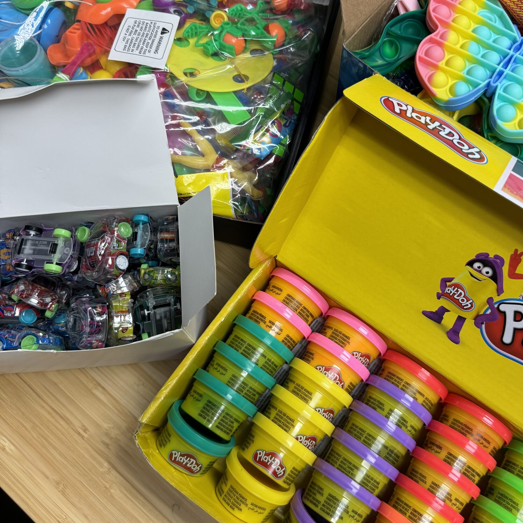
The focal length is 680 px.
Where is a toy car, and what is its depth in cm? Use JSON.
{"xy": [44, 250], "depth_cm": 45.2}
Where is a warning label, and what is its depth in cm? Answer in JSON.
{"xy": [144, 38], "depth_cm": 50.3}
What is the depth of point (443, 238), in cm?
43.5
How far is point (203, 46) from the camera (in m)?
0.519
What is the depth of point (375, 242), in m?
0.444
